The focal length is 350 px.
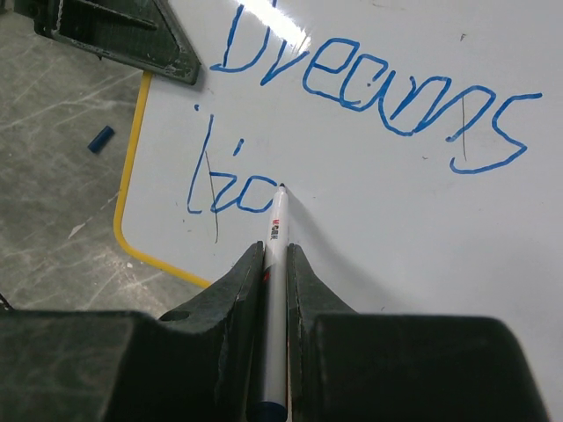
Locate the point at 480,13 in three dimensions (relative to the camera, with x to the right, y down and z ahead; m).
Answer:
(0.091, -0.093, 0.162)

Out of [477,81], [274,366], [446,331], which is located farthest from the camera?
[477,81]

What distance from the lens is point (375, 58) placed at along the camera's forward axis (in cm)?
17.7

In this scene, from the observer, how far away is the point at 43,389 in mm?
30

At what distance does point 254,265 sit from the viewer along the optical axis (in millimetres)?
118

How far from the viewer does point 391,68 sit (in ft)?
0.58

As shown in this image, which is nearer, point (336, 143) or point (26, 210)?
point (336, 143)

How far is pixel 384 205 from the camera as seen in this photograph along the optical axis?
0.614 ft

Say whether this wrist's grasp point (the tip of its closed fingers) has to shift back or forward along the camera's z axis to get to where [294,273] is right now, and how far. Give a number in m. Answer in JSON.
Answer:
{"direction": "back", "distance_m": 0.040}

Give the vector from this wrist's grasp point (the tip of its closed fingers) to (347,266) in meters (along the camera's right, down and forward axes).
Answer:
(0.039, 0.014, 0.048)

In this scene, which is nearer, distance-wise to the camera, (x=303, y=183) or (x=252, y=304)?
(x=252, y=304)

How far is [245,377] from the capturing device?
0.09m

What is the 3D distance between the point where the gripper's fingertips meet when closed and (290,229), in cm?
5.4

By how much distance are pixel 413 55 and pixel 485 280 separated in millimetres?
122

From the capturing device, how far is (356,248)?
0.638ft

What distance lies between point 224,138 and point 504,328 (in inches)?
7.38

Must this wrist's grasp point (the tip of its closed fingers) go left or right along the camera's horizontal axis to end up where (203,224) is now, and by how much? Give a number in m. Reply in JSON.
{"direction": "left", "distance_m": 0.047}

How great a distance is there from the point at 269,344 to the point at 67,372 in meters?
0.07

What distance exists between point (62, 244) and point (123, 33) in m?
0.34

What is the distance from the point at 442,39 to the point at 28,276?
0.51 metres

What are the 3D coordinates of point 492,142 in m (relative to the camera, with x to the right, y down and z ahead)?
(0.101, -0.033, 0.170)

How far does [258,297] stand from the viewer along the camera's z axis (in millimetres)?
113

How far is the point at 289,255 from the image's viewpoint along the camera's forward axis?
132 mm

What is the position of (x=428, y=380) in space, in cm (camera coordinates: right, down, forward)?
(1.2, 1.5, 3.0)

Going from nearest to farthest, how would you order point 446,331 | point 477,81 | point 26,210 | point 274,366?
point 446,331 → point 274,366 → point 477,81 → point 26,210

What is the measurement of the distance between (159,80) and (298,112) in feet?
0.29

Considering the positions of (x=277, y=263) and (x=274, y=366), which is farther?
(x=277, y=263)
